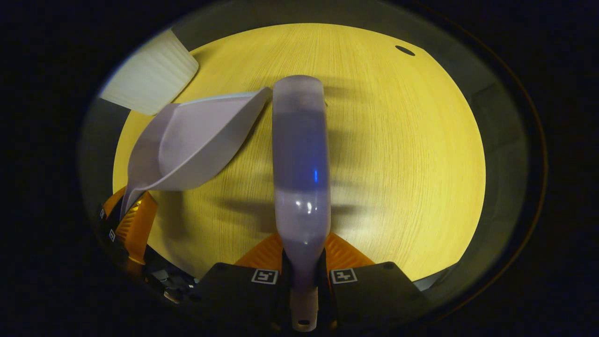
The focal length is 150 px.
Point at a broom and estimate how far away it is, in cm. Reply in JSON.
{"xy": [299, 158], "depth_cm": 9.5}
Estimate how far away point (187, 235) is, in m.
0.146
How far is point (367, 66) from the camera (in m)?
0.142
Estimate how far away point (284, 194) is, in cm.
9.8
